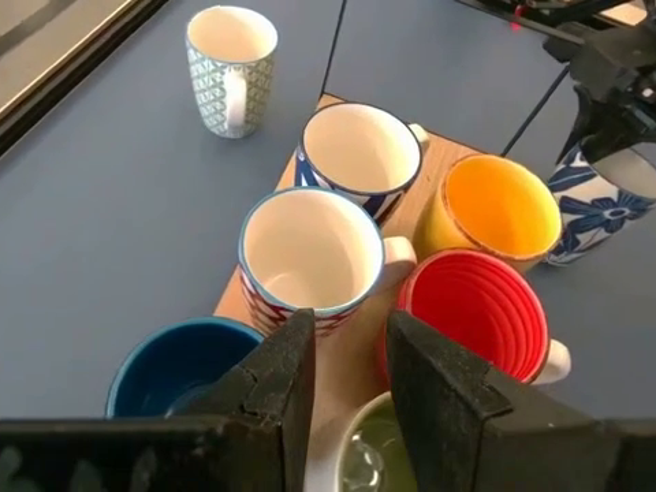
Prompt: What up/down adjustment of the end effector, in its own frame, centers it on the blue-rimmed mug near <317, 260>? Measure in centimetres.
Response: Go 5.8 centimetres down.

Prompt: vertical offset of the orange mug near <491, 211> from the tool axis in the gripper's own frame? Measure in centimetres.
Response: The gripper should go 3.1 centimetres down.

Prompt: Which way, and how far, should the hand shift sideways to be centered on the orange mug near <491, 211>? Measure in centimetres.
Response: It's 12.5 centimetres right.

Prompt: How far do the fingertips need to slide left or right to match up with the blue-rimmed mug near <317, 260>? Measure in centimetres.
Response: From here, 0.6 centimetres left.

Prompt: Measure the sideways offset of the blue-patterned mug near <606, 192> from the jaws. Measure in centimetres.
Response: My estimate is 23.0 centimetres right.

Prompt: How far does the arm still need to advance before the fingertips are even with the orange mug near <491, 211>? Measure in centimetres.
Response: Around 22.7 centimetres to go.

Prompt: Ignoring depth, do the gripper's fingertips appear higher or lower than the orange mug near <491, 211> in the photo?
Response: The gripper's fingertips are lower in the photo.

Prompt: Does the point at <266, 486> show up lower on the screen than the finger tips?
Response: Yes.

